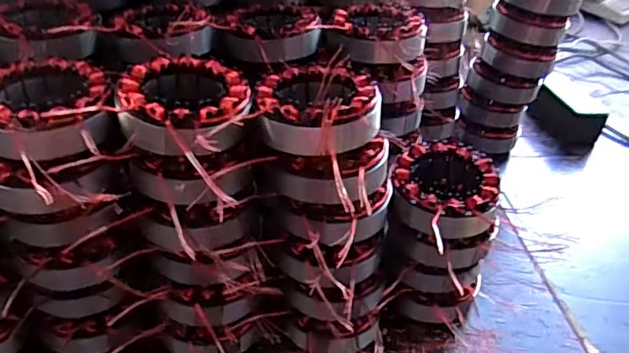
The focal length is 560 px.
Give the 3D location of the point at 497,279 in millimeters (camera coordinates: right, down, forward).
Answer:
(182, 102, 557)

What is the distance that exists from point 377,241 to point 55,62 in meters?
0.27

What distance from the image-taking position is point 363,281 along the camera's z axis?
44.6cm

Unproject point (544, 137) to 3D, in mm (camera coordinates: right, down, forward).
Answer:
(327, -55, 800)

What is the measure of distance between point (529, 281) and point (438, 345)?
13.3 centimetres

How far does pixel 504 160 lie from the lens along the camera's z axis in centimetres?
76.3

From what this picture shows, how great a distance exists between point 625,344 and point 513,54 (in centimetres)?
33.6

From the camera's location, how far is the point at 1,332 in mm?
427

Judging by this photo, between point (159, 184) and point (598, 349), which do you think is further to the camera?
point (598, 349)

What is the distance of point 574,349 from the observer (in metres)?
0.50

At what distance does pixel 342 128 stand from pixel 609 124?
0.66 meters

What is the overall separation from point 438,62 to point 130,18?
318mm

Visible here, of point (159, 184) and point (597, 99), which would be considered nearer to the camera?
point (159, 184)

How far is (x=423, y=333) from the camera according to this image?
50.6cm

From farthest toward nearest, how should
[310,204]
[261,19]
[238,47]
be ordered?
1. [261,19]
2. [238,47]
3. [310,204]

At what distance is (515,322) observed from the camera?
1.692 ft

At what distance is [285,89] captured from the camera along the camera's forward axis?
401 millimetres

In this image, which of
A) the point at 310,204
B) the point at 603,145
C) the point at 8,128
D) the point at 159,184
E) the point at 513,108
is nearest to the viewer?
the point at 8,128

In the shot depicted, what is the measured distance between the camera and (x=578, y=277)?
57.7cm

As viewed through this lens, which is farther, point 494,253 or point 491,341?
point 494,253

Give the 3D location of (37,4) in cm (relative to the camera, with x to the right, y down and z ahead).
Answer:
(-24.0, -14.9, 48.6)

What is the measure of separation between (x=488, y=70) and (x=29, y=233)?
0.54m

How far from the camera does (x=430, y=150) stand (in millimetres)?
471
